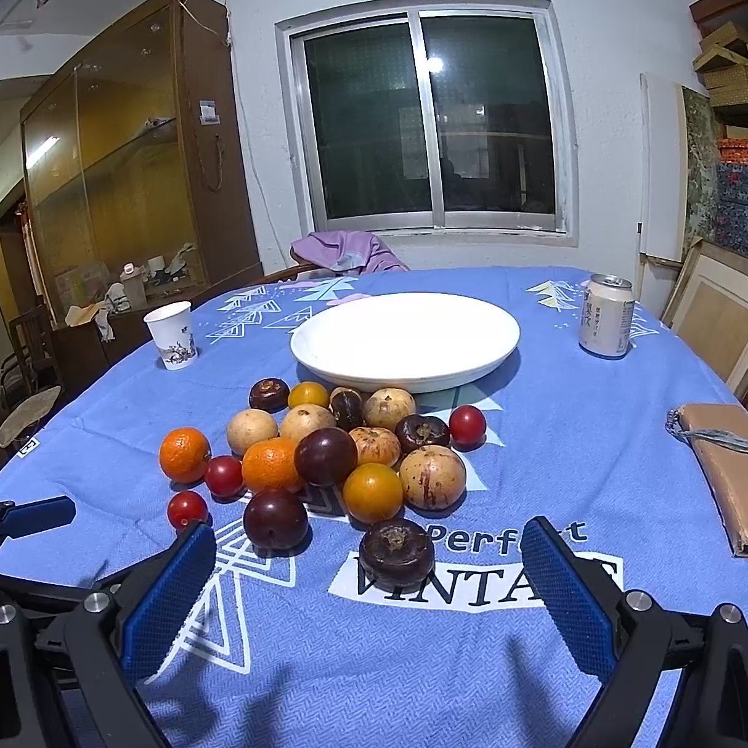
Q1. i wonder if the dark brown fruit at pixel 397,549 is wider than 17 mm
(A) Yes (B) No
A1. A

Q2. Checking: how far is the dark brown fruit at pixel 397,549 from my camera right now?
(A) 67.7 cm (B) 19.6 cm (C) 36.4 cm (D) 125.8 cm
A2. B

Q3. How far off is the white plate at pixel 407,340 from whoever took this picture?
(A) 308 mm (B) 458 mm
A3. B

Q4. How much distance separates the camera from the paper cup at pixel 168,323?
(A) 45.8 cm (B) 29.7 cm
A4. A

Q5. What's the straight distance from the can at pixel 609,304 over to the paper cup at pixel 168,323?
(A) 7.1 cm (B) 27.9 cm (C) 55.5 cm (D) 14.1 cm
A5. C

